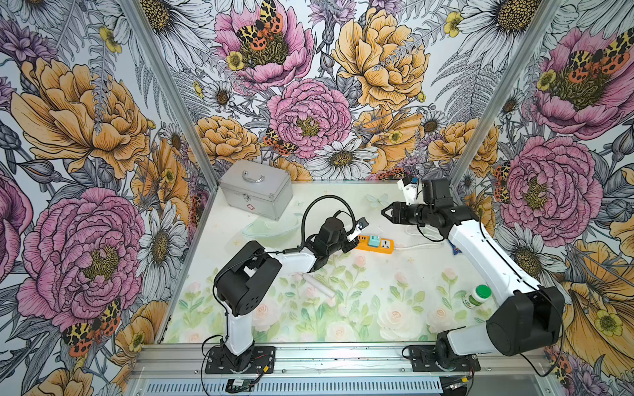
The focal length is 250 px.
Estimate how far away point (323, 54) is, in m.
0.84
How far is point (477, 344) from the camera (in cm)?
55.1
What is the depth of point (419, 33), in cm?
79.6
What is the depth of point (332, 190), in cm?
125.0
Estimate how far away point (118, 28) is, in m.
0.69
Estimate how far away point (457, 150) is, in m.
1.15
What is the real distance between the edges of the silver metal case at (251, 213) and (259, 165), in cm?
20.6
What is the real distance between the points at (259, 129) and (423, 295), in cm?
90.2
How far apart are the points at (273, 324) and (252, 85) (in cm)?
83.4
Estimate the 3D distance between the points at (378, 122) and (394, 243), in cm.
49.7
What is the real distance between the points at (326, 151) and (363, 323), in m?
0.71
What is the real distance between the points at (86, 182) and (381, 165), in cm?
104.7
